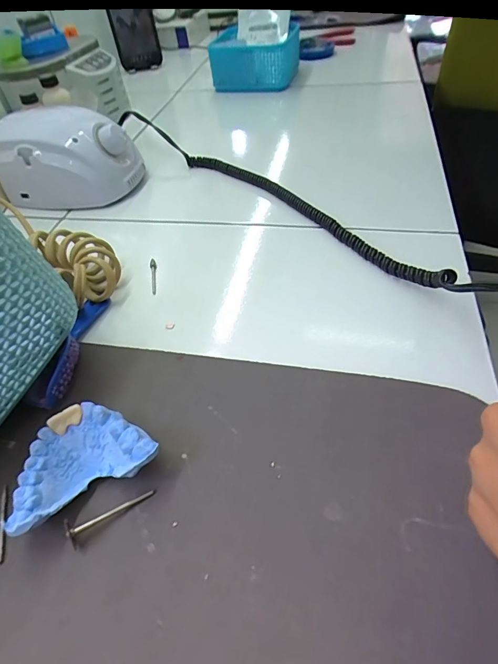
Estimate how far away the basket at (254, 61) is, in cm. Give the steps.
Edge pixels: (208, 56), (299, 56)
Real size ≈ 15.1 cm
Size in the image = 299 - 208 = 91 px
Focal length ≈ 380 px
Depth = focal length · real size / size in the image = 380 · 15.1 / 91 = 63.1 cm
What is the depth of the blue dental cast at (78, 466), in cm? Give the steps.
Edge pixels: (3, 525), (158, 444)
Real size ≈ 9.6 cm
Size in the image = √((158 - 3)² + (525 - 444)²) = 175 px
Depth = focal length · real size / size in the image = 380 · 9.6 / 175 = 20.8 cm
